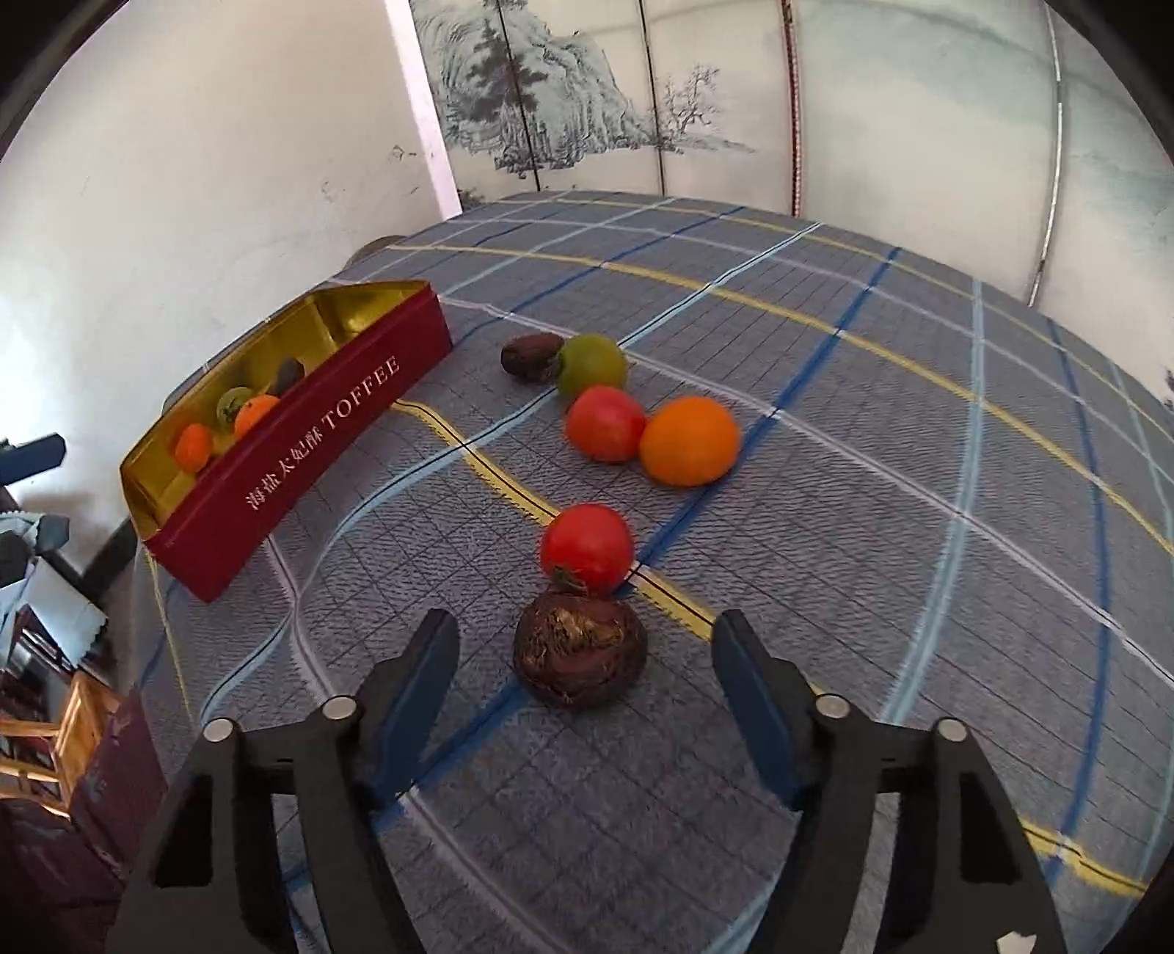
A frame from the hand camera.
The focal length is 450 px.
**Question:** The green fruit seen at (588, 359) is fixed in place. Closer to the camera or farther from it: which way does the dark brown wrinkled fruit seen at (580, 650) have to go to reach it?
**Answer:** farther

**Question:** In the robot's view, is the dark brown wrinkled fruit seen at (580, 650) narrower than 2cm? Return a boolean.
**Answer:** false

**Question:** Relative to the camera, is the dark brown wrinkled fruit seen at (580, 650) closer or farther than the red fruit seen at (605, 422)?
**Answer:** closer

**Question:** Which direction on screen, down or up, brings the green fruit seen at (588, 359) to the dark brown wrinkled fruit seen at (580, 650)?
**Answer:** down

